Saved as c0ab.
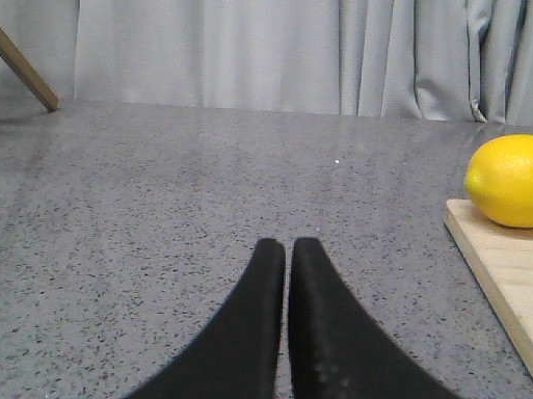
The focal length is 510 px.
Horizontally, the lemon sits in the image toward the right.
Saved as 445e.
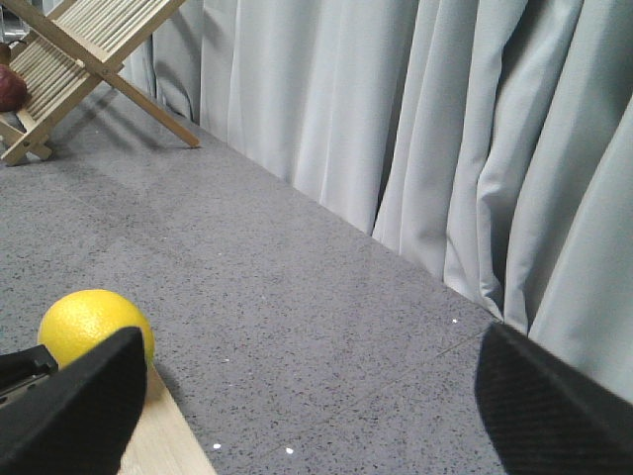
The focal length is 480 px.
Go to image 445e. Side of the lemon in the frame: left.
